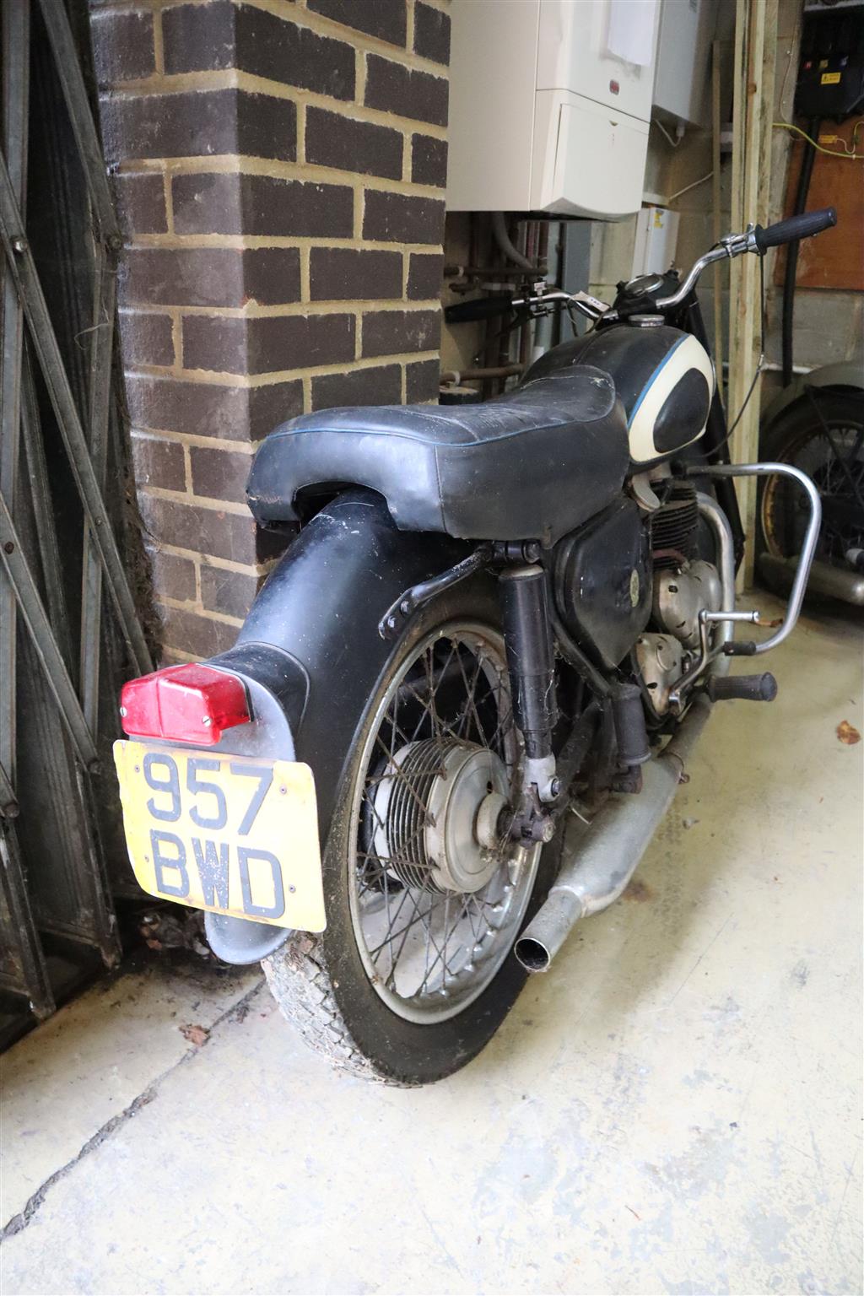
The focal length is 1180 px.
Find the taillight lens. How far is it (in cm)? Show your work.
Location: (184, 704)
Edges: (121, 706), (246, 701)
Size in the image = sqrt((246 - 121)**2 + (706 - 701)**2) = 125 px
Real size ~ 12.7 cm
Distance = focal length * real size / size in the image = 1180 * 12.7 / 125 = 119.9 cm
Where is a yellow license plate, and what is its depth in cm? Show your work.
Location: (223, 832)
Edges: (114, 759), (321, 892)
Size in the image = sqrt((321 - 114)**2 + (892 - 759)**2) = 246 px
Real size ~ 26.3 cm
Distance = focal length * real size / size in the image = 1180 * 26.3 / 246 = 126.2 cm
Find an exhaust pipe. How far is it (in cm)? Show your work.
Location: (609, 848)
Edges: (524, 967), (710, 703)
Size in the image = sqrt((710 - 524)**2 + (967 - 703)**2) = 323 px
Real size ~ 46.7 cm
Distance = focal length * real size / size in the image = 1180 * 46.7 / 323 = 170.6 cm
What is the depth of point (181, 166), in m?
1.48
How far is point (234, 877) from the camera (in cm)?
126.7
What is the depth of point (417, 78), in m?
1.70
